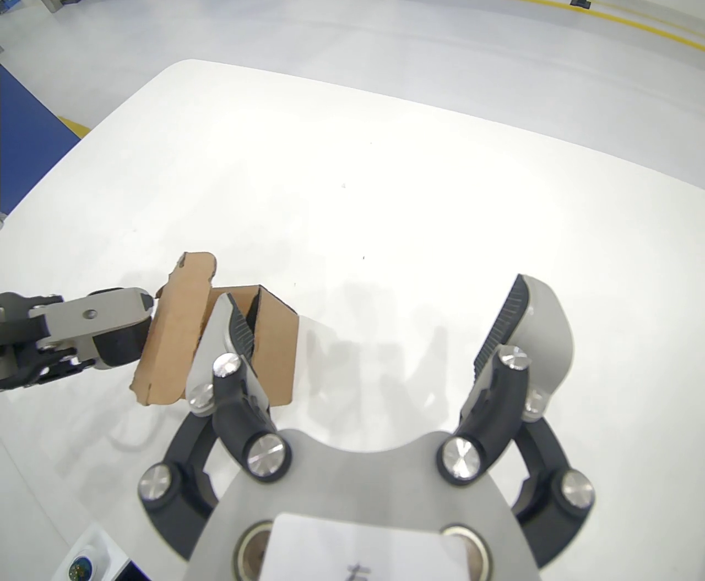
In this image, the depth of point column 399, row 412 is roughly 22.0 cm.
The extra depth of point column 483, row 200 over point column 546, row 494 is 23.8 cm.
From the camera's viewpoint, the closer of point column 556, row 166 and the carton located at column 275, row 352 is the carton located at column 275, row 352.
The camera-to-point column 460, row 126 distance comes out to 35.5 cm.
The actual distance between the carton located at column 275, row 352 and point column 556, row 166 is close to 37.4 cm.
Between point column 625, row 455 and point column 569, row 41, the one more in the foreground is point column 625, row 455.
